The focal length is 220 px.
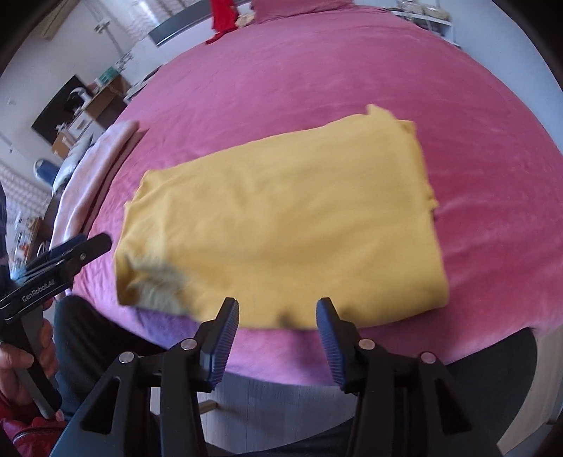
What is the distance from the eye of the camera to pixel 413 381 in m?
0.054

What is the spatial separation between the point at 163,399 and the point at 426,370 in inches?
3.36

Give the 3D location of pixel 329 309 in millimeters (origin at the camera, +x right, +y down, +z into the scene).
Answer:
(28, 34, 108)

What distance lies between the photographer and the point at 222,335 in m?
0.088

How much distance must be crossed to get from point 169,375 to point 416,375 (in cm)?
8.4

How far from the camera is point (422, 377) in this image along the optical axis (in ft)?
0.165

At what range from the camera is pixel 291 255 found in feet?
0.534

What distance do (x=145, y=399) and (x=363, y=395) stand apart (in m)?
0.073

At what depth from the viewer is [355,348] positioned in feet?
0.236

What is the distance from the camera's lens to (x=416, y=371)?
2.20 inches

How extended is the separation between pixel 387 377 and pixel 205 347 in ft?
0.219

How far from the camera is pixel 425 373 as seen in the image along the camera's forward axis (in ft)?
0.168

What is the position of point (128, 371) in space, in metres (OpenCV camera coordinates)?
(-0.052, 0.045, 0.053)

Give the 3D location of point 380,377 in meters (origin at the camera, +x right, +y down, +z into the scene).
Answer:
(0.034, 0.043, 0.054)

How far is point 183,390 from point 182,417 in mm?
10

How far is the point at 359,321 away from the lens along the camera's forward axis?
0.130 meters

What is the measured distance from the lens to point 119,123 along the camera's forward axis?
1.254 ft
